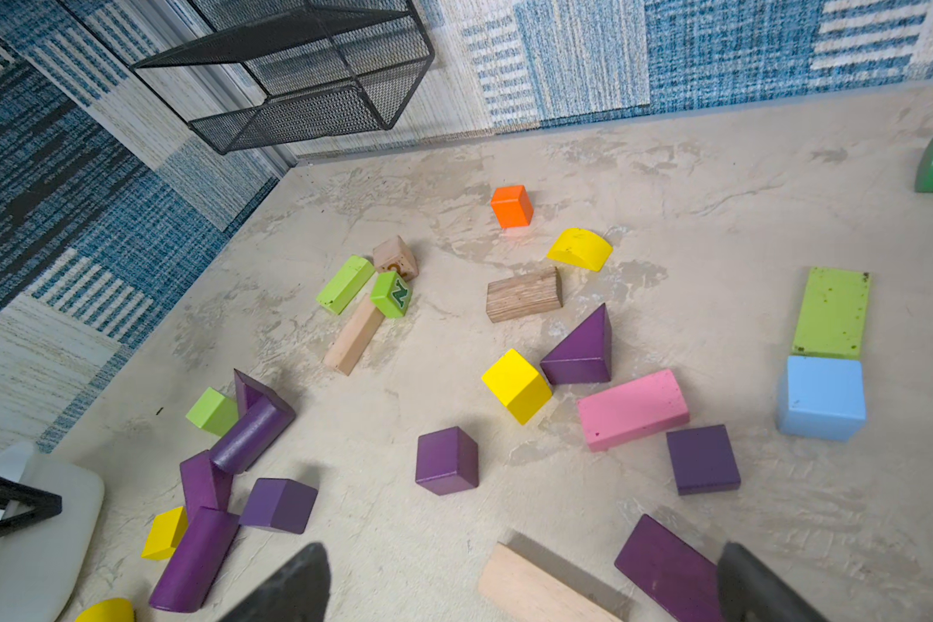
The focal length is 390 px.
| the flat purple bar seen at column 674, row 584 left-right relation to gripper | Right |
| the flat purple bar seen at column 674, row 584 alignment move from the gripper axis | 6.9 cm right; 8.6 cm down |
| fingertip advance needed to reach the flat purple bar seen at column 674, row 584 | 5.7 cm |
